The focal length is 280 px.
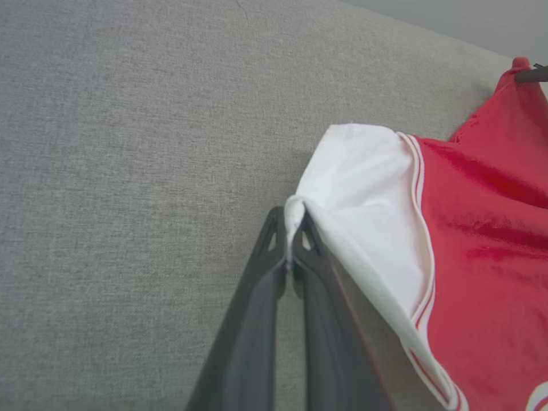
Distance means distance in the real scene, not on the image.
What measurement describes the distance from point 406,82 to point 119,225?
28.9 cm

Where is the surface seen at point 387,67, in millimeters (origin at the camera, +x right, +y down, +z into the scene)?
(118, -145, 281)

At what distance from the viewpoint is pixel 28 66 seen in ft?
0.564

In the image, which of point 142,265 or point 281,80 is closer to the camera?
point 142,265

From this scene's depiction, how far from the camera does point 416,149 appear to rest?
0.686 ft

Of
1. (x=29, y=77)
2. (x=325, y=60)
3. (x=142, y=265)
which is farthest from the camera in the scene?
(x=325, y=60)

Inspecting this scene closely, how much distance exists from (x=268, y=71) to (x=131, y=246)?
6.67 inches

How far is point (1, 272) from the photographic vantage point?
130 millimetres

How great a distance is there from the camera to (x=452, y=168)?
227 mm

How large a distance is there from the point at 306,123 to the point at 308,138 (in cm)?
1.4

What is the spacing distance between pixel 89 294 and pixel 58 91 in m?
0.129

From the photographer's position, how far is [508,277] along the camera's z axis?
0.687 feet

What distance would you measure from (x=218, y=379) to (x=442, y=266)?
191mm

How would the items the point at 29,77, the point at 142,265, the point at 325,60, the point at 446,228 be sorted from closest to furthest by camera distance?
the point at 142,265 → the point at 29,77 → the point at 446,228 → the point at 325,60

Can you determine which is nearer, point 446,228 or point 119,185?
point 119,185

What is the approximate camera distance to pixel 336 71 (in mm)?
251

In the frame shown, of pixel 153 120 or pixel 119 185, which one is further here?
pixel 153 120

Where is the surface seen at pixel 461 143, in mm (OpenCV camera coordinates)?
(176, -58, 254)

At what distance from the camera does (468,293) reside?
19.4 centimetres

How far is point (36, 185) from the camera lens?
14.7 cm

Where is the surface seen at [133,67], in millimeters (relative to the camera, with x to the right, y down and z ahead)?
(-99, -98, 192)

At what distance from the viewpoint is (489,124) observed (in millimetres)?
280

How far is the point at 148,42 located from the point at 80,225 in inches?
5.79
